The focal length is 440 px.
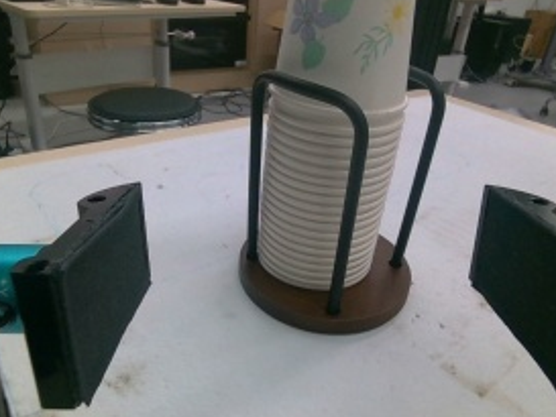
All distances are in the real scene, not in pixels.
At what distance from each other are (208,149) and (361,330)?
0.879 feet

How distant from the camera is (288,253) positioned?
25.0 centimetres

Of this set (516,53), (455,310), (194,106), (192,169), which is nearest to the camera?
(455,310)

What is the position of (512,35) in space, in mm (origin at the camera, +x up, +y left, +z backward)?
(1562, -2111, -3982)

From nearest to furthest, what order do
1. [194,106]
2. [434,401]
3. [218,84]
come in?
[434,401] → [194,106] → [218,84]

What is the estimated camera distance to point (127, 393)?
20.0 centimetres

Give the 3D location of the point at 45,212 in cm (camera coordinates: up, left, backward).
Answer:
(-0.3, 17.2, -32.3)

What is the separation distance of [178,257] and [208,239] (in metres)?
0.029

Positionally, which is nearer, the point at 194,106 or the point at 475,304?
the point at 475,304

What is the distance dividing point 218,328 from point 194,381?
0.036 metres

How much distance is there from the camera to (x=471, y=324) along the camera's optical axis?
0.853 ft

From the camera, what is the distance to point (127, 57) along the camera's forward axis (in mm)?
1814

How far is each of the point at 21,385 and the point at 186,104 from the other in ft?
3.657

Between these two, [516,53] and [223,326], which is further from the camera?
[516,53]

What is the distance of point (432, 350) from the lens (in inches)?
9.44

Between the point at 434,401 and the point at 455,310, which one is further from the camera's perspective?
the point at 455,310

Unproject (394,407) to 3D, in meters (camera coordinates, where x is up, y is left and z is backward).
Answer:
(-0.093, -0.054, -0.207)

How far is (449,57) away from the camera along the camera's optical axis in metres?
2.493

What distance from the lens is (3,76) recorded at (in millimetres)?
2237

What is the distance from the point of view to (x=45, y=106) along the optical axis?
227.9 cm

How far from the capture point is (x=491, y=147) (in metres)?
0.530

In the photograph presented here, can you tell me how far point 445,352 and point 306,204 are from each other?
0.110 meters

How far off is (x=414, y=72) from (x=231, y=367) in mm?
182
